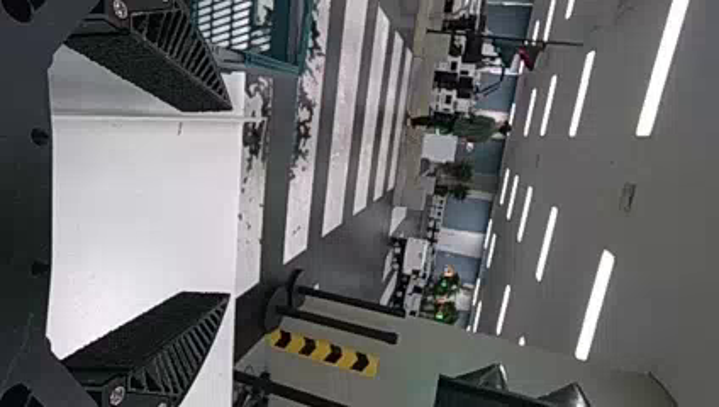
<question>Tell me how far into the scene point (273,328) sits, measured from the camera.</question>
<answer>The distance from the camera to point (273,328) is 2.58 metres.</answer>
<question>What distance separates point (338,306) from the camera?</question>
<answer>Along the camera's viewing axis, point (338,306) is 3.14 metres out.</answer>
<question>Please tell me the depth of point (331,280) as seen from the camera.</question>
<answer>The camera sees point (331,280) at a depth of 3.87 metres.</answer>
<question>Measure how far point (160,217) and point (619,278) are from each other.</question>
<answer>The real-world distance between point (160,217) and point (619,278) is approximately 3.99 metres.</answer>
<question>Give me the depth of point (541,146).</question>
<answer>The distance from the camera to point (541,146) is 7.74 metres.</answer>
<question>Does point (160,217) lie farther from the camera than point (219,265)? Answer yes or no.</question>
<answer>No.</answer>
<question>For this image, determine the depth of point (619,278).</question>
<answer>From the lens, point (619,278) is about 3.37 metres away.</answer>
